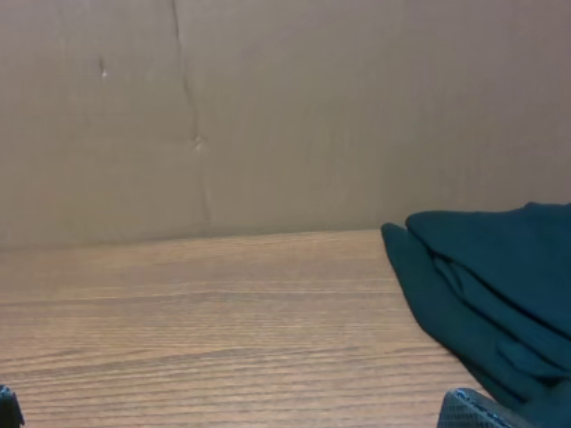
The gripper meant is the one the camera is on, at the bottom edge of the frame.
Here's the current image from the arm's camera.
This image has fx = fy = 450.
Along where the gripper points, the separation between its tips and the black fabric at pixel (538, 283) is 29.1 cm.
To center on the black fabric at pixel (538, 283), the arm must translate right.
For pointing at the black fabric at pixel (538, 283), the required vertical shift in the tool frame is down.
